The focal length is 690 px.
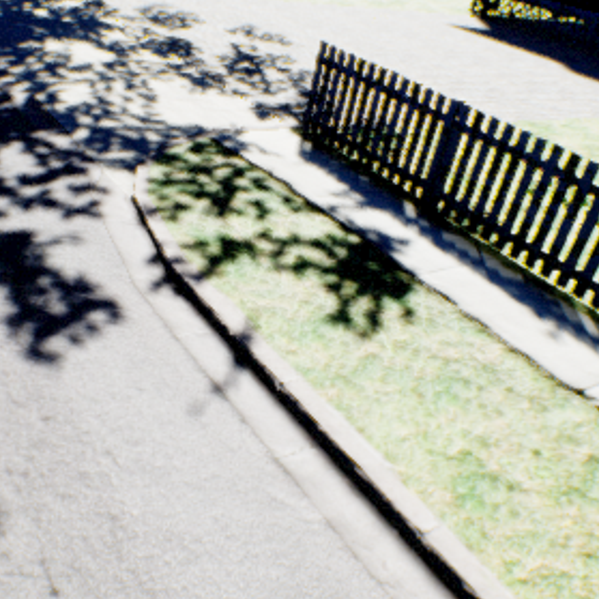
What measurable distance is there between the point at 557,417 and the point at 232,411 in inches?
91.3

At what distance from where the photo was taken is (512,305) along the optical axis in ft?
20.9

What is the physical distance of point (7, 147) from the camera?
286 inches

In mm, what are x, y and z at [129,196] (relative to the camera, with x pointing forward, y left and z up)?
(6844, 1745, 1051)

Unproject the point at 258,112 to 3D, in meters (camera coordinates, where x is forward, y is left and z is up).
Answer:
(10.17, 0.64, 2.79)

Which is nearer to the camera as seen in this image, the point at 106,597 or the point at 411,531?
the point at 106,597

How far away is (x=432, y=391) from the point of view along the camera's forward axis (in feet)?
16.4

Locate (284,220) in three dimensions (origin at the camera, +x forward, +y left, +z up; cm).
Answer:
(693, 18, 81)

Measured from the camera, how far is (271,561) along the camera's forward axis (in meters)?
3.61

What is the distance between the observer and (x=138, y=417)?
14.0 feet

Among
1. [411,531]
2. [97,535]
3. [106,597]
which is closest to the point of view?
[106,597]

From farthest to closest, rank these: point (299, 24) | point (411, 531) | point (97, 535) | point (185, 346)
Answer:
point (299, 24)
point (185, 346)
point (411, 531)
point (97, 535)

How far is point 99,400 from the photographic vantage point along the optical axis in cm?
432

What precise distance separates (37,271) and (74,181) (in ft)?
5.96

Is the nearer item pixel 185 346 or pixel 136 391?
pixel 136 391

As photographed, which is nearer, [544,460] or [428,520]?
[428,520]

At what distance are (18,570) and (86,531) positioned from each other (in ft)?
1.26

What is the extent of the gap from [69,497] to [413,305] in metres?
3.37

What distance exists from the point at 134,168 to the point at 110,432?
4.10 meters

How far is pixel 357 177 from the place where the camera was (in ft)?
27.5

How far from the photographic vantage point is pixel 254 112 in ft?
33.2

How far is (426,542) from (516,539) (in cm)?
53

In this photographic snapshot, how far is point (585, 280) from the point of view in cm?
677
